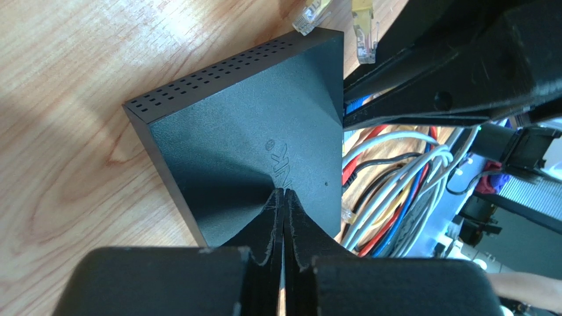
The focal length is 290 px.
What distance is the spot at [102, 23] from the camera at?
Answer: 0.09 metres.
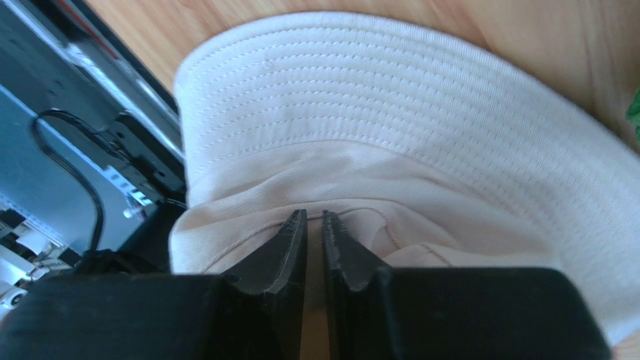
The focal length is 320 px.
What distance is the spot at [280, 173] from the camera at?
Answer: 0.15 metres.
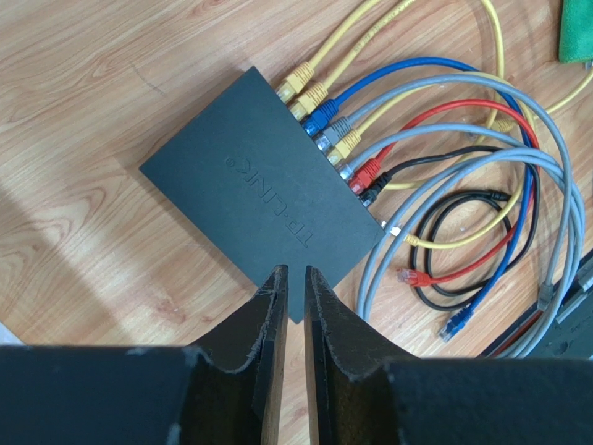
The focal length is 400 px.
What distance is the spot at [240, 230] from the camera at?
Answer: 0.28 metres.
